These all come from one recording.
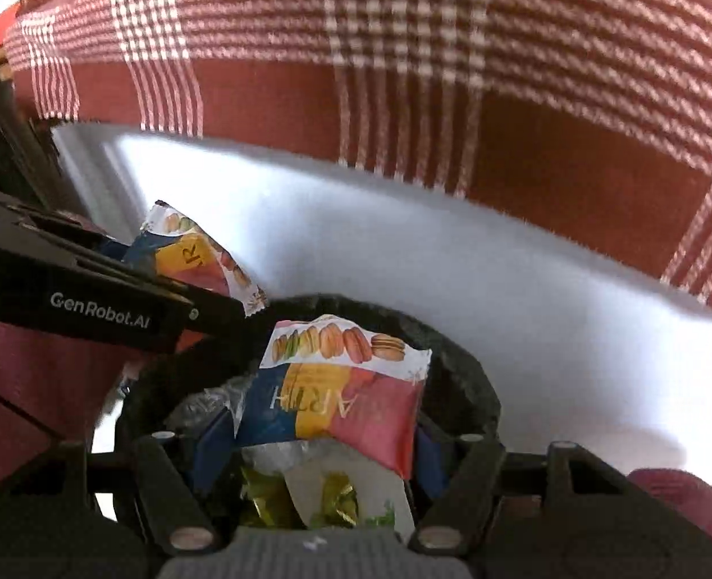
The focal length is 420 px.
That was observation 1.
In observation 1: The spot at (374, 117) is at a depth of 23.3 cm.
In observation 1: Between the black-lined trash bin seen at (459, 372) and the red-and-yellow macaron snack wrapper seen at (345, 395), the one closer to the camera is the red-and-yellow macaron snack wrapper.
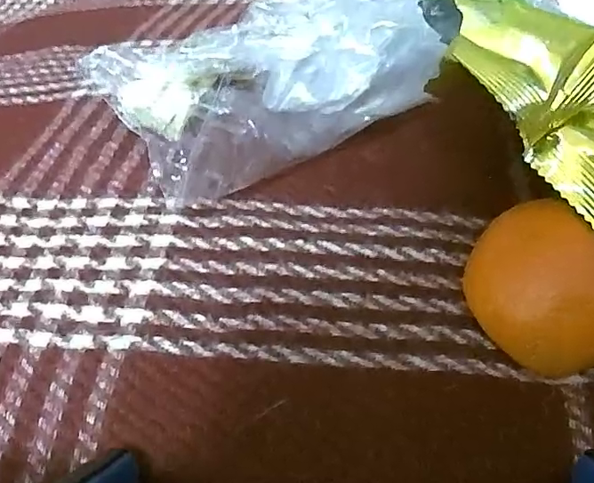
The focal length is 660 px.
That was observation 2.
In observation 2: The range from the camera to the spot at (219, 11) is 41.9 cm.
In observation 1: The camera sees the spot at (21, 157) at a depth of 45.9 cm.
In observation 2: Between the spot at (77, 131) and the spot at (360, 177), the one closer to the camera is the spot at (360, 177).
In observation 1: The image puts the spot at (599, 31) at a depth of 13.0 cm.
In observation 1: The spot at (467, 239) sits 32.7 cm from the camera.
